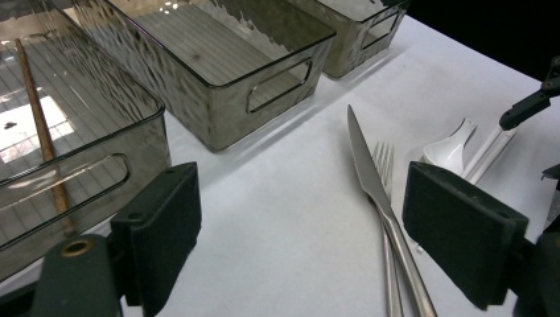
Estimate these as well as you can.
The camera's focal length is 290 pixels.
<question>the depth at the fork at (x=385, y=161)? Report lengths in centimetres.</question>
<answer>~29 centimetres</answer>
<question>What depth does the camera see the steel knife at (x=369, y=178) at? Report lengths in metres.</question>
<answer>~0.25 metres</answer>
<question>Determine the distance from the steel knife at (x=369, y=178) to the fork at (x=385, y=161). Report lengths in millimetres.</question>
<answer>~49 millimetres</answer>
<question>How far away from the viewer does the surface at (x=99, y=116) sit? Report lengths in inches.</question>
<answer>~10 inches</answer>
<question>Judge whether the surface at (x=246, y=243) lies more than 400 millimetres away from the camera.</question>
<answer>no</answer>
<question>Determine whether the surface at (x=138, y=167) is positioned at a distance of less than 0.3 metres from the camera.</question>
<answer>yes</answer>
